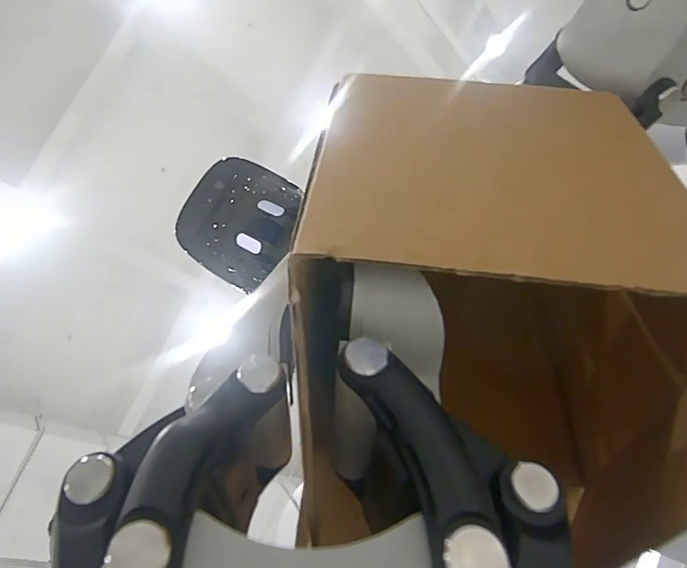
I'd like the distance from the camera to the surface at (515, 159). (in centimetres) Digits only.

10.9

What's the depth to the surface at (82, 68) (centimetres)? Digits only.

366.2

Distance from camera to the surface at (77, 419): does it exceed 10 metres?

No.

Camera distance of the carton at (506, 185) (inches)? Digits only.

4.0

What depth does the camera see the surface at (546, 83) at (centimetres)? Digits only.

16.6

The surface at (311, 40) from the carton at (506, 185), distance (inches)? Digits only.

197.8

